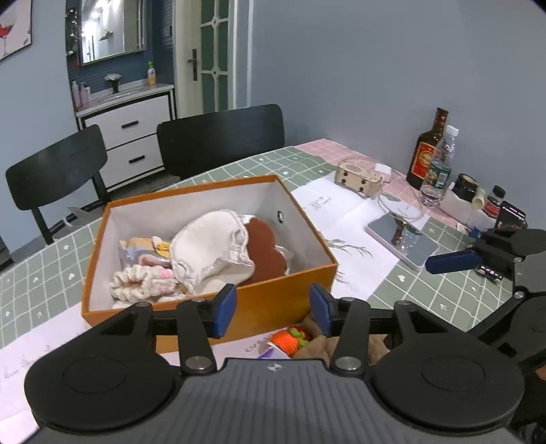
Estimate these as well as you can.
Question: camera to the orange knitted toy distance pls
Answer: approx. 289 millimetres

